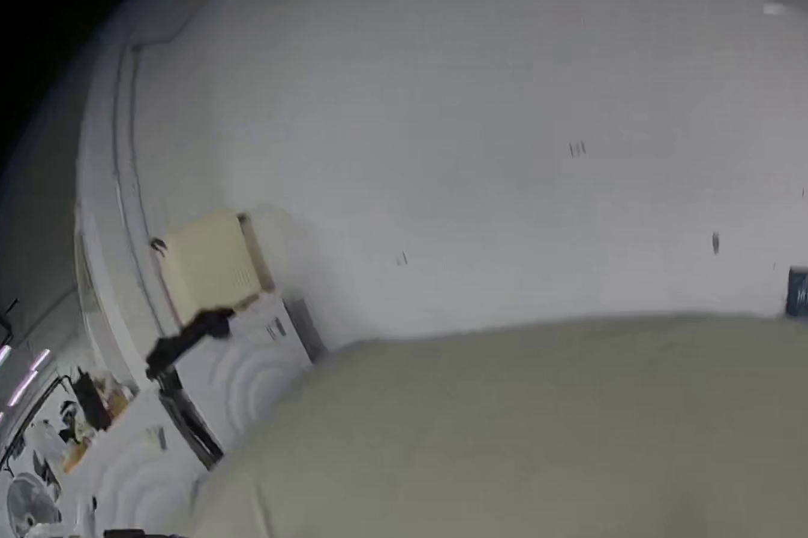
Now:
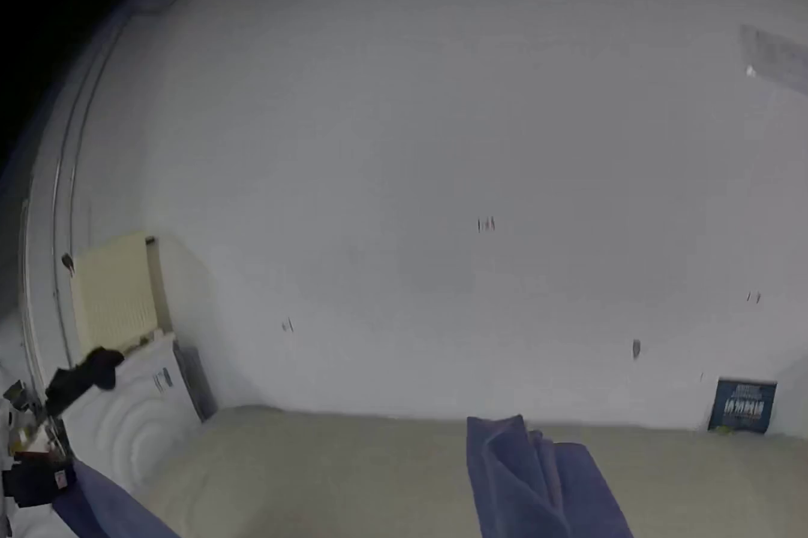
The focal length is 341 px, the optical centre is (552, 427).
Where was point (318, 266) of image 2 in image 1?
[428, 202]
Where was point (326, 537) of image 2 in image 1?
[468, 395]
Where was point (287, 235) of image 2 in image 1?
[393, 182]
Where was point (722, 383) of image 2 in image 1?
[792, 273]
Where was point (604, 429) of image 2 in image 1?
[695, 313]
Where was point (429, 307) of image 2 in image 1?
[534, 223]
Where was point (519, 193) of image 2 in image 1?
[600, 125]
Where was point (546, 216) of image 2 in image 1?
[625, 141]
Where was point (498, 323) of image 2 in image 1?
[596, 230]
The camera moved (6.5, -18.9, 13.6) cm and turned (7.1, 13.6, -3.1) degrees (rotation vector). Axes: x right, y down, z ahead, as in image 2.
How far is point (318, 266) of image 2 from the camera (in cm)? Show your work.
In image 1: (428, 202)
Lens distortion: too large to triangulate
Estimated depth ≈ 68.6 cm
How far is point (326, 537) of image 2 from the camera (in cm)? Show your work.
In image 1: (468, 395)
Lens distortion: too large to triangulate
Estimated depth ≈ 48.5 cm
